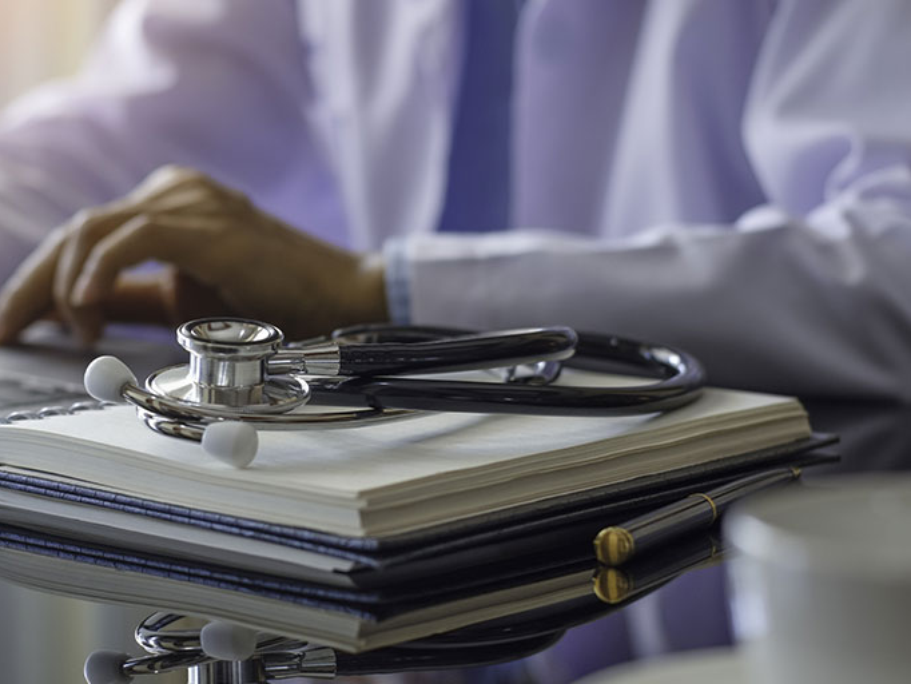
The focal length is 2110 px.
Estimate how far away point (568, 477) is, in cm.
55.1
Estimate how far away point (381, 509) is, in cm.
50.6
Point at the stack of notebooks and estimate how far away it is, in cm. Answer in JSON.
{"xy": [349, 509], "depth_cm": 50.3}
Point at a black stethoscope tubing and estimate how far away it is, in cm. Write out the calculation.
Pixel: (520, 394)
Endpoints: (309, 381), (703, 381)
Span in pixels = 703 - 309 = 394 px
Real span ≈ 10.7 cm
Distance from the camera = focal length × real span / span in pixels = 2110 × 10.7 / 394 = 57.3 cm
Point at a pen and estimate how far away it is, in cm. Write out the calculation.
Pixel: (680, 517)
Endpoints: (596, 553), (800, 468)
Span in pixels = √((800 - 596)² + (553 - 468)²) = 221 px
Real span ≈ 5.7 cm
Distance from the camera = focal length × real span / span in pixels = 2110 × 5.7 / 221 = 54.4 cm
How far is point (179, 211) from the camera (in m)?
0.959
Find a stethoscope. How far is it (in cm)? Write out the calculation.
Pixel: (380, 378)
Endpoints: (90, 389), (697, 366)
Span in pixels = √((697 - 90)² + (389 - 366)²) = 607 px
Real span ≈ 16.5 cm
Distance from the camera = focal length × real span / span in pixels = 2110 × 16.5 / 607 = 57.4 cm
